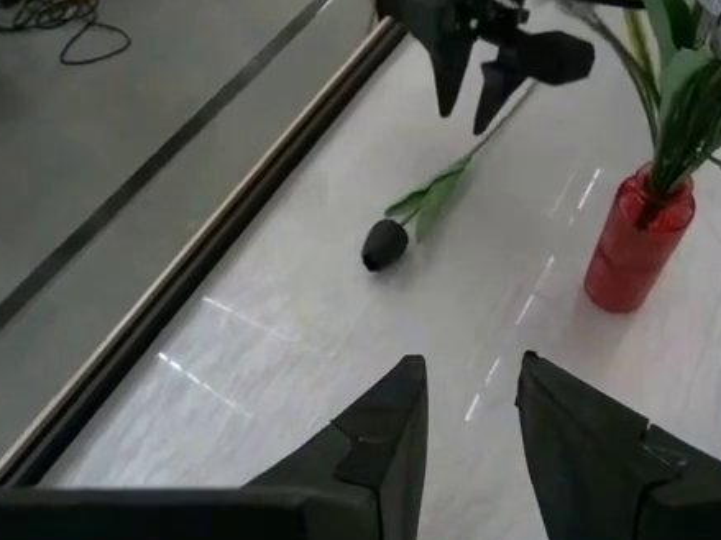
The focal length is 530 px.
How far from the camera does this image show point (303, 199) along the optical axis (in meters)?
0.533

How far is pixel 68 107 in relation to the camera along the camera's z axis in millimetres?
2138

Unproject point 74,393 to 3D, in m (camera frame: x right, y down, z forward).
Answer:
(-0.226, 0.099, 0.450)

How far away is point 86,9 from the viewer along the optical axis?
2.469m

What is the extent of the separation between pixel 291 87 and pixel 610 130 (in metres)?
1.636

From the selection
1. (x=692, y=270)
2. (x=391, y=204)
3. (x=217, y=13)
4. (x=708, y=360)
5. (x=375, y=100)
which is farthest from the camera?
(x=217, y=13)

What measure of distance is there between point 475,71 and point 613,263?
0.311 m

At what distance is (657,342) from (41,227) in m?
1.925

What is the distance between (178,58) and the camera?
2190 mm

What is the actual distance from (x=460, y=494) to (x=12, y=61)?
265.1 centimetres

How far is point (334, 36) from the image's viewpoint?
2094 mm

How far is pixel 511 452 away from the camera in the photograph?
0.373 m

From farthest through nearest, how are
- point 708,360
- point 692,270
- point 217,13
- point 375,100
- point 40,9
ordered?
1. point 40,9
2. point 217,13
3. point 375,100
4. point 692,270
5. point 708,360

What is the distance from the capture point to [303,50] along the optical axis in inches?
82.13

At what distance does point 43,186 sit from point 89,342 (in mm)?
676

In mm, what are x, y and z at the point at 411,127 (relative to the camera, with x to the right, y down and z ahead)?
(55, -150, 560)

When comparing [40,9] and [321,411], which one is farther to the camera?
[40,9]

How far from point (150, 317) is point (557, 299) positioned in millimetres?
346

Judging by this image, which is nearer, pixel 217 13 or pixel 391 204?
pixel 391 204

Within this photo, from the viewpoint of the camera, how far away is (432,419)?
0.398 m

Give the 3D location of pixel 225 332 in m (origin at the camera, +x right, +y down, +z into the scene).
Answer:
(-0.113, 0.054, 0.471)

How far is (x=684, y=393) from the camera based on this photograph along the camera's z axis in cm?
36.9
